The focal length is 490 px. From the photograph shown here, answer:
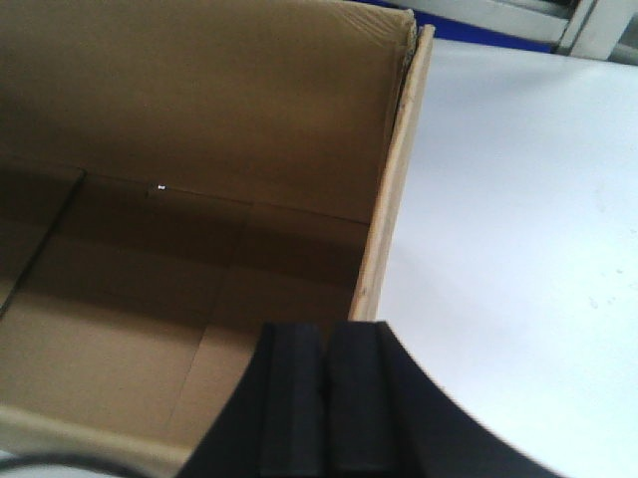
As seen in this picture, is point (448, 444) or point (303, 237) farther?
point (303, 237)

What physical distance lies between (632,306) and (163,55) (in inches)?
18.76

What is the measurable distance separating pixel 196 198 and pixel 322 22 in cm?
27.7

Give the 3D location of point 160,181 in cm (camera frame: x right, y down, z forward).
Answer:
(-16.0, -4.3, 50.3)

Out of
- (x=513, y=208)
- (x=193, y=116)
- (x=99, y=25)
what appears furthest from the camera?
(x=513, y=208)

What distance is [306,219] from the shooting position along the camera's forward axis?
48.8 centimetres

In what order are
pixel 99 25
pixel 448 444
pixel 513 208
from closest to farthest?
1. pixel 448 444
2. pixel 99 25
3. pixel 513 208

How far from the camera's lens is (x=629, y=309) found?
47.9cm

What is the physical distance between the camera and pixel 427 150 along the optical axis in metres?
0.59

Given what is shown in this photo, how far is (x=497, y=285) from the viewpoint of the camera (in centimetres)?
48.0

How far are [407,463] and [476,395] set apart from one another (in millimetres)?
380

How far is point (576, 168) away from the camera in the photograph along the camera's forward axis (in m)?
0.58

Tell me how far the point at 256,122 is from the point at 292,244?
133mm

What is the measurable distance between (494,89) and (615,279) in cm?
28.3

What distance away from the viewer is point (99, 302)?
42.9cm

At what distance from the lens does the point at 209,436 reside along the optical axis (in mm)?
76

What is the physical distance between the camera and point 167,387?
0.38 metres

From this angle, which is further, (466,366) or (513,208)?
(513,208)

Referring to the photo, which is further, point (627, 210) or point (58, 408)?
point (627, 210)

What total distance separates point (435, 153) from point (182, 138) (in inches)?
11.84

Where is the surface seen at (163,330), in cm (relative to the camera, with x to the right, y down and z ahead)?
(-12.8, 8.9, 41.2)

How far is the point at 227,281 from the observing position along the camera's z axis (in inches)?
17.23

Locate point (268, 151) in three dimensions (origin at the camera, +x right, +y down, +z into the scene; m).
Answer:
(-0.041, -0.061, 0.416)
